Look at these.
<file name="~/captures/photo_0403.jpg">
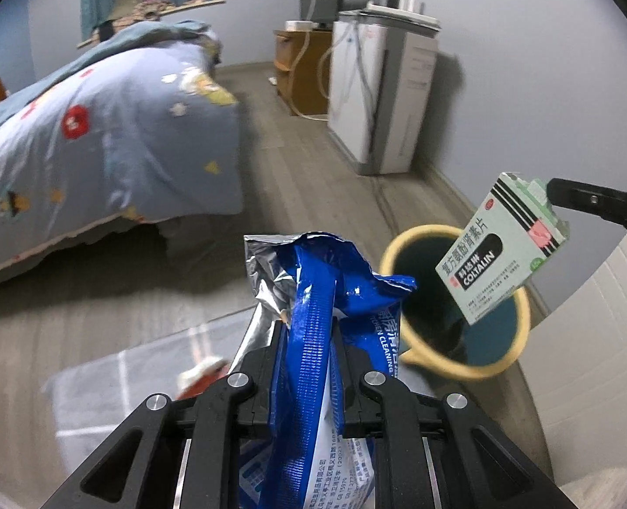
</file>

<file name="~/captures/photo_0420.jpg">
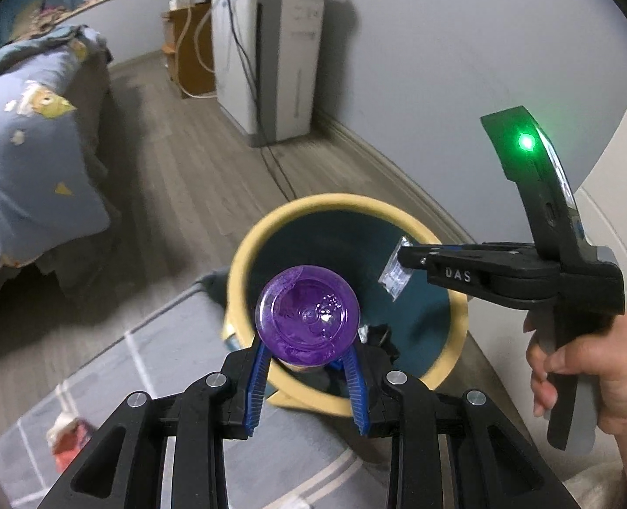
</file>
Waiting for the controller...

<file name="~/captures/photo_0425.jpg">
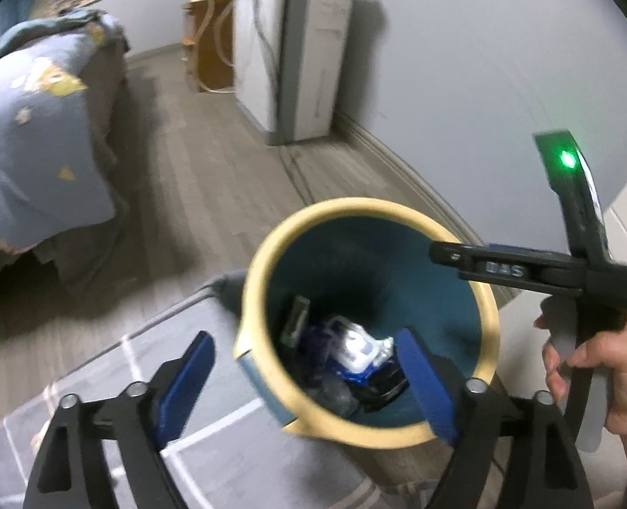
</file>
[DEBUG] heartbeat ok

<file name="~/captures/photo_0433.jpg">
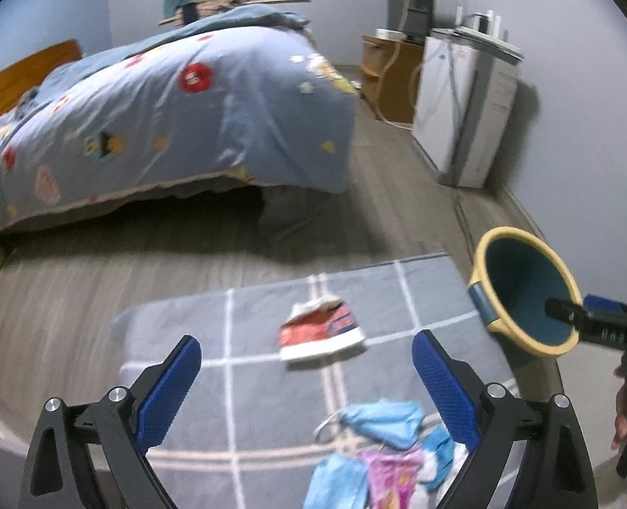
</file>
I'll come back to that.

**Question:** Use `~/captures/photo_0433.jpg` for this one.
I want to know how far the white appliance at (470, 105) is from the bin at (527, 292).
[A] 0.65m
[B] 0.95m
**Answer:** A

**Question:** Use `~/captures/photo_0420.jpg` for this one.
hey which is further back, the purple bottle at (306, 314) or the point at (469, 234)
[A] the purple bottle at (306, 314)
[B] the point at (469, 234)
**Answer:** B

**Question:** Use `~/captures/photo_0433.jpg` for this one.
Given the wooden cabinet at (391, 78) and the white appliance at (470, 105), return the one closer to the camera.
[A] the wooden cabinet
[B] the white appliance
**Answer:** B

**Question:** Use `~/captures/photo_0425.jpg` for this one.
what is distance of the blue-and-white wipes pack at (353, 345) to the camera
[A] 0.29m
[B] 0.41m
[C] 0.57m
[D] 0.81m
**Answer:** B

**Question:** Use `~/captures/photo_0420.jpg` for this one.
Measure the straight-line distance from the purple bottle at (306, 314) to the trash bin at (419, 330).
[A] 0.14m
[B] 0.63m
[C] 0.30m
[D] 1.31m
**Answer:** C

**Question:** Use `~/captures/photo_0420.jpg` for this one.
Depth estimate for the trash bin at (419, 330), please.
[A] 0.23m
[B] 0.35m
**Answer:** B

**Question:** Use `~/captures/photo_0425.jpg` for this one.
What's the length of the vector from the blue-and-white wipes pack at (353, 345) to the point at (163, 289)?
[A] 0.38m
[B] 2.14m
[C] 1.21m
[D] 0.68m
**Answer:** A

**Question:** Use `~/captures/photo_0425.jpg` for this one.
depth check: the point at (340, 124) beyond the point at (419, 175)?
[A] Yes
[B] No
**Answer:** A

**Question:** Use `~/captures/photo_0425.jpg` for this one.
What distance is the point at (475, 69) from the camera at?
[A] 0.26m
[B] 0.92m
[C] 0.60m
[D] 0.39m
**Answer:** D

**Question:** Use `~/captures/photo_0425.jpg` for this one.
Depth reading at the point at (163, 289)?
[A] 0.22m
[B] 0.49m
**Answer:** B

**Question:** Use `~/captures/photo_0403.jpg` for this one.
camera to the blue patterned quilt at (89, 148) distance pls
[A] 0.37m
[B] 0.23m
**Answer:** A

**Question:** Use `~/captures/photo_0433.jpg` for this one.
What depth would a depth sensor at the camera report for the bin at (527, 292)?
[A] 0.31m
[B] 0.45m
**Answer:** B

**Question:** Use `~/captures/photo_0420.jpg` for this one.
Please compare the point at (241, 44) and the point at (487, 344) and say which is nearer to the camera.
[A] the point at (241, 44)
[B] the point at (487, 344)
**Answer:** B

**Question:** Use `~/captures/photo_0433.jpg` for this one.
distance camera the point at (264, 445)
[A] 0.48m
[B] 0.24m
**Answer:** B

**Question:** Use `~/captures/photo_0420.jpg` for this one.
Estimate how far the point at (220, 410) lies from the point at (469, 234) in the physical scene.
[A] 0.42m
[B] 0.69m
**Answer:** B

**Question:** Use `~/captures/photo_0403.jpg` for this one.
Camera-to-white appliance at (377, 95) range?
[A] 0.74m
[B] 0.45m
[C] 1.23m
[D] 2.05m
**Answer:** A

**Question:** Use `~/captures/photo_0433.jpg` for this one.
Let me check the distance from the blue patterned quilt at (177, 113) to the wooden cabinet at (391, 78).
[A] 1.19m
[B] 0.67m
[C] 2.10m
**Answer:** A

